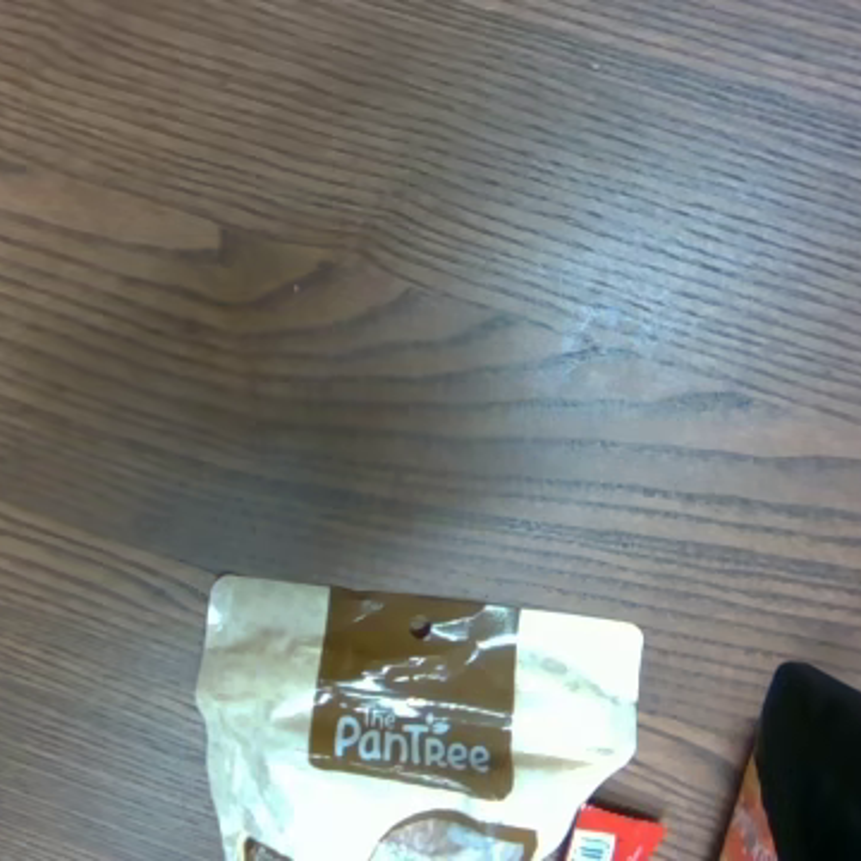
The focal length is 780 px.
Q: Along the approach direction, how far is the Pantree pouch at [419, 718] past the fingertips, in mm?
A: 129 millimetres
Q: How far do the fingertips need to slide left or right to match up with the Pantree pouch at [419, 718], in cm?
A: right by 3.0 centimetres
